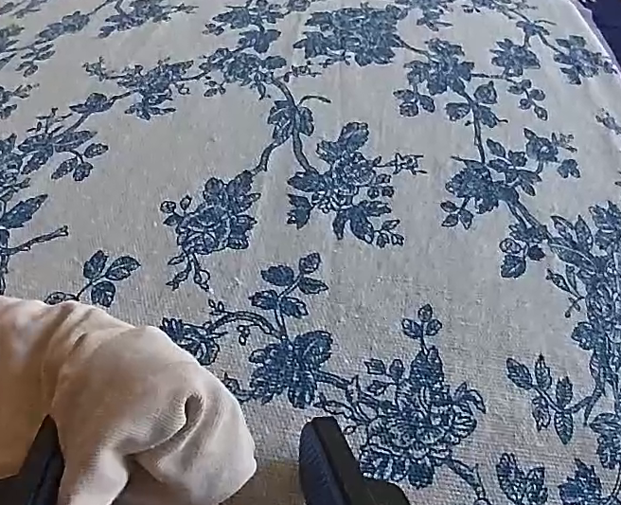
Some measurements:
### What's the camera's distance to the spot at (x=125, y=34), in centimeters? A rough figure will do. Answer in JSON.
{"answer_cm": 26}

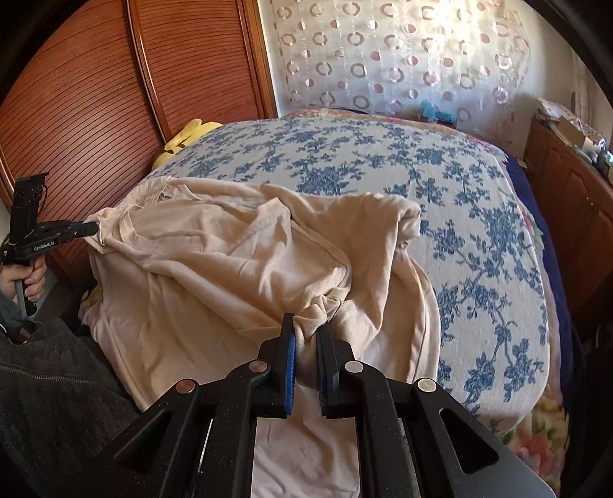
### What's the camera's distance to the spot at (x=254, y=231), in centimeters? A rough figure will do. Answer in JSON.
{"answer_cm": 21}

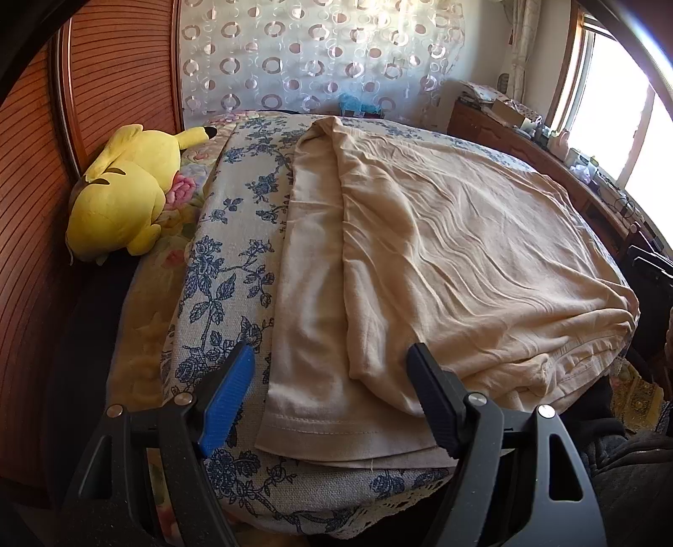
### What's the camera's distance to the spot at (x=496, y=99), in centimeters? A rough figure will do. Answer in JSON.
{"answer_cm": 131}

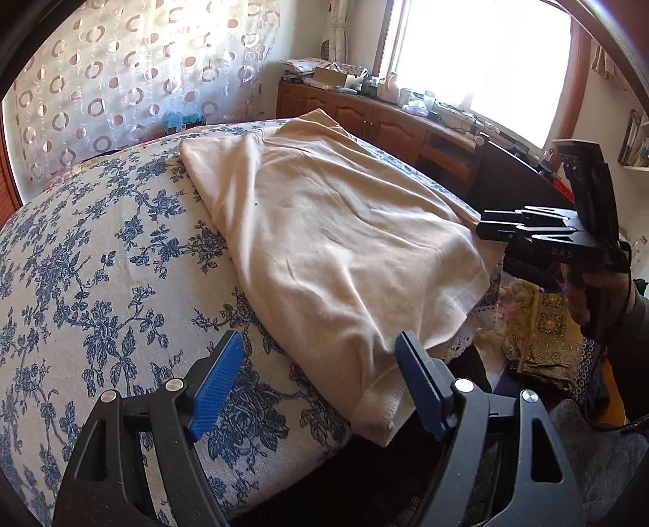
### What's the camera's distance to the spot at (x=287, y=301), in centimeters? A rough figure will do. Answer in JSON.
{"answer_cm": 14}

